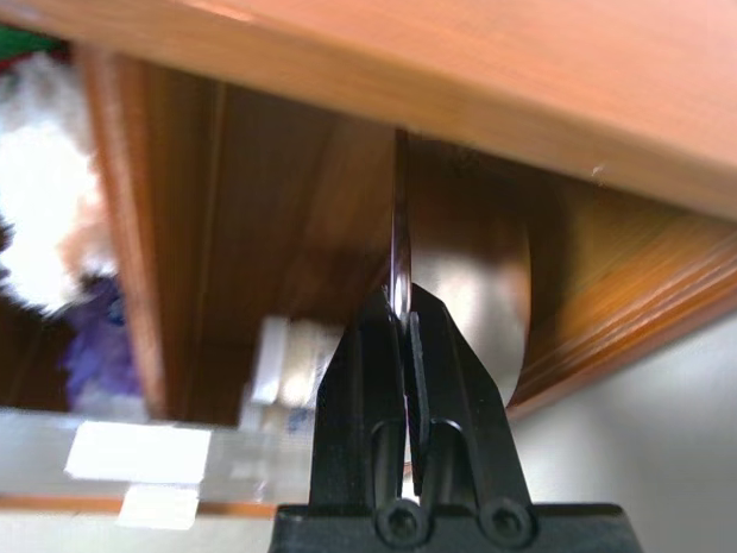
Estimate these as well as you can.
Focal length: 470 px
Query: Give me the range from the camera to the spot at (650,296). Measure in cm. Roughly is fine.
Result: about 16cm
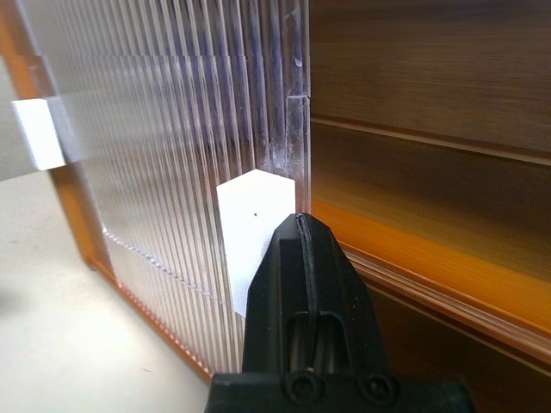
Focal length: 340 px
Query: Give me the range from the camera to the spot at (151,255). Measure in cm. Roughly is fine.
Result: about 21cm
